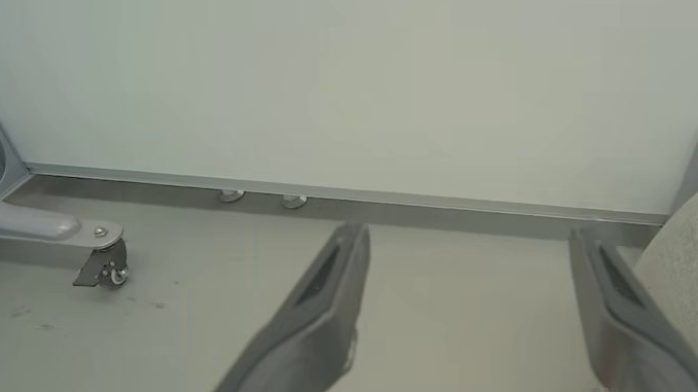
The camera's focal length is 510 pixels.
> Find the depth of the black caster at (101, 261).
27.0 inches
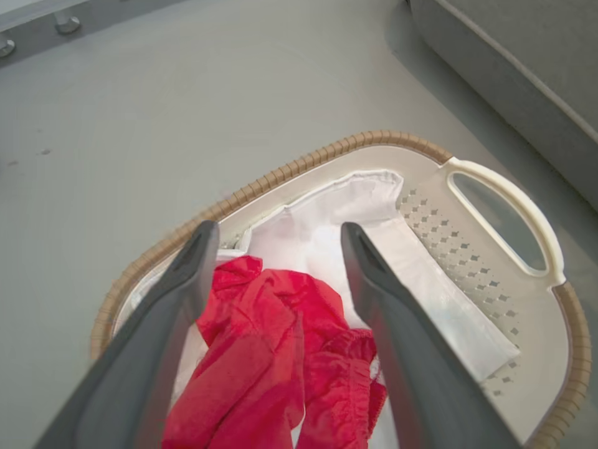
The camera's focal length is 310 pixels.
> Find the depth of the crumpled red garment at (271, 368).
7.5 inches
